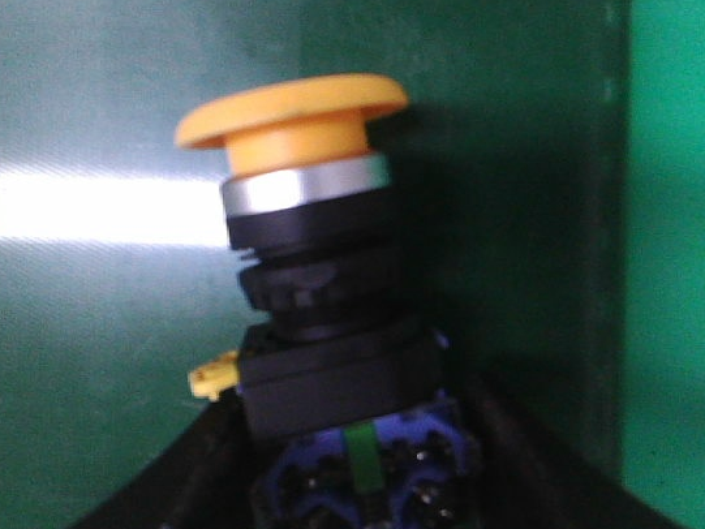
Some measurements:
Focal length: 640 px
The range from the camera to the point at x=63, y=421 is 141 millimeters.
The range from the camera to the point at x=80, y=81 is 136 millimeters.
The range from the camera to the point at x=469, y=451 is 98 millimeters.
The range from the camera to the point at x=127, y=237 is 138 millimeters.
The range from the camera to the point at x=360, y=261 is 94 millimeters.
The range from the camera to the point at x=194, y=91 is 135 millimeters.
